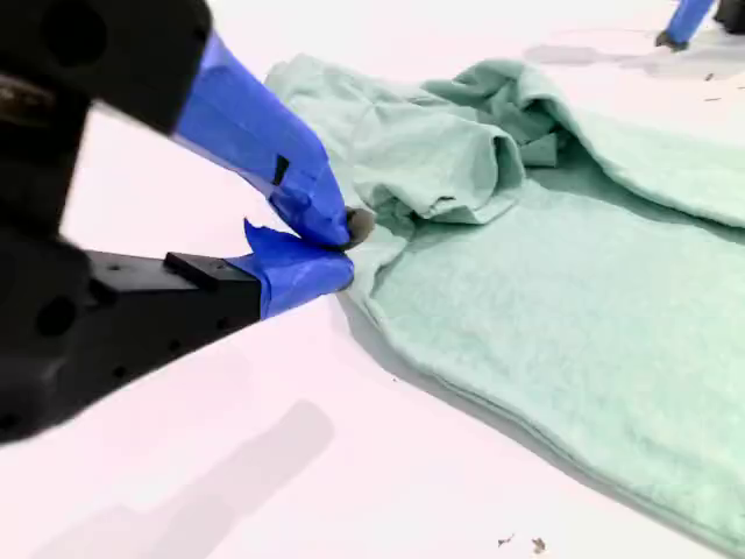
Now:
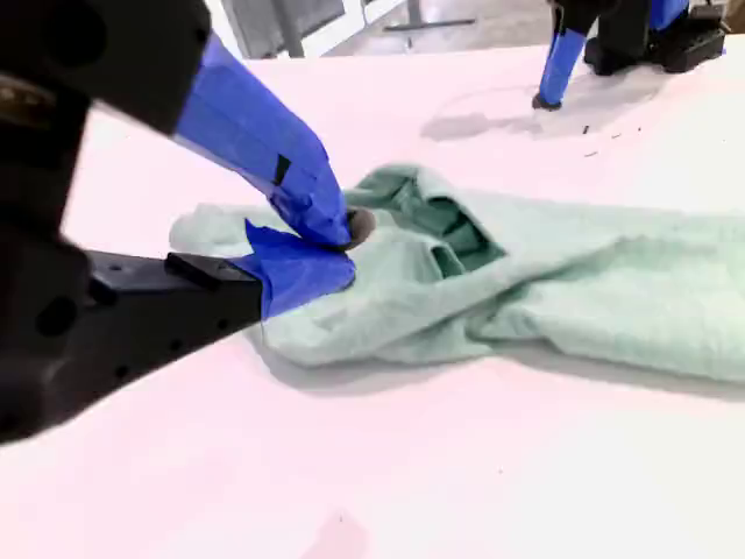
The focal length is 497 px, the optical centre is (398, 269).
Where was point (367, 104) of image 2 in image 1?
[466, 23]
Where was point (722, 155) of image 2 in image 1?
out of view
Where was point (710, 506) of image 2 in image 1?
out of view
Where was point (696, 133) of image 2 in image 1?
out of view
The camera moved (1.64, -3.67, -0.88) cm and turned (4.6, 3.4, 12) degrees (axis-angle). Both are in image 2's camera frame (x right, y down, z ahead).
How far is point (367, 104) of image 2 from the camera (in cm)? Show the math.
Same point in image 1: (466, 23)
Lens distortion: too large to triangulate
Estimated depth ≈ 50.4 cm
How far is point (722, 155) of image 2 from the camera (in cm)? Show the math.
Same point in image 1: out of view, so can't triangulate
Estimated depth ≈ 30.4 cm
